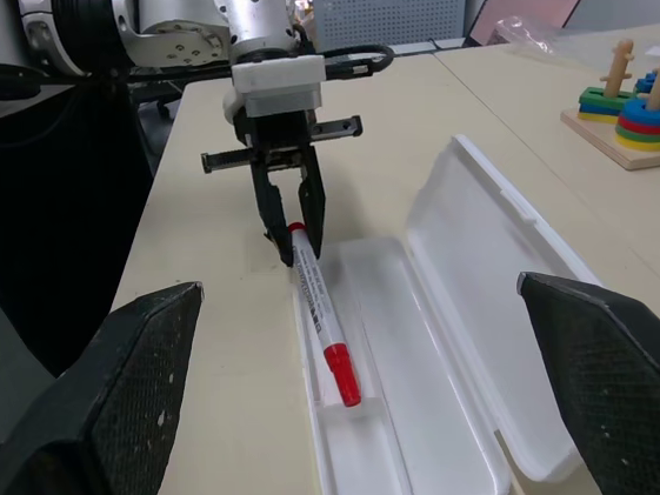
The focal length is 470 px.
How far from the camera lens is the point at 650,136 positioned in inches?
18.04

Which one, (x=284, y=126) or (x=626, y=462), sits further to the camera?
(x=284, y=126)

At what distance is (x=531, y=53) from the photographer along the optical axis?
2.435 ft

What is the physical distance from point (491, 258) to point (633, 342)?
20.5 cm

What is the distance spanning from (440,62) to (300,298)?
553 millimetres

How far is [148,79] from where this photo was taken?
34.9 cm

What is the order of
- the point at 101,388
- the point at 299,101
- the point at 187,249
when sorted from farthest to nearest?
the point at 187,249 > the point at 299,101 > the point at 101,388

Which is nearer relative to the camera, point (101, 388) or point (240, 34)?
point (101, 388)

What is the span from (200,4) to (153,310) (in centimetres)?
27.2

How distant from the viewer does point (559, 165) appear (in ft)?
1.605

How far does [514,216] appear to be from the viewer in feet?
0.802

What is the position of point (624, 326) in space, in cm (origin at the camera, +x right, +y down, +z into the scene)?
(4.4, 1.2, 7.0)

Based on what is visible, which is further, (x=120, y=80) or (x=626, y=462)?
(x=120, y=80)

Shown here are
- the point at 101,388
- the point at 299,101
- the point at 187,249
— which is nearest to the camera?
the point at 101,388

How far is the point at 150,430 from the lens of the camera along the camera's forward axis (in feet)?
0.232

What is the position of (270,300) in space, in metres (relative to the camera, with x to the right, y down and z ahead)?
(-0.045, 0.040, 0.349)

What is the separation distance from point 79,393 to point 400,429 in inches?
9.22

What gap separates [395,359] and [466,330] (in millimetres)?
48

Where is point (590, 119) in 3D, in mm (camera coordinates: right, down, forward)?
(296, -146, 532)

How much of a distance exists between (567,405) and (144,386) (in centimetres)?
7.4

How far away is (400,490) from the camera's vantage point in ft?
0.788

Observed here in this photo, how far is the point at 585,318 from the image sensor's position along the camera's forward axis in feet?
0.259

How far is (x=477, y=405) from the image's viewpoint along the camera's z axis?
272 mm
